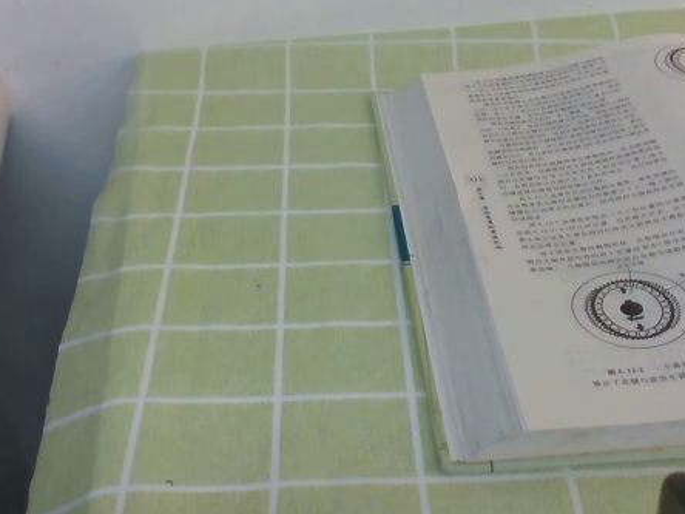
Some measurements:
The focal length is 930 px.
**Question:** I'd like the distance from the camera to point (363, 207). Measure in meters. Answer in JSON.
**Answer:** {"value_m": 0.441}

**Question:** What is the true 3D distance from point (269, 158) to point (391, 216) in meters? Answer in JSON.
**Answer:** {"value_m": 0.082}

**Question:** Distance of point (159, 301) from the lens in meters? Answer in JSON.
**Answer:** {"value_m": 0.389}

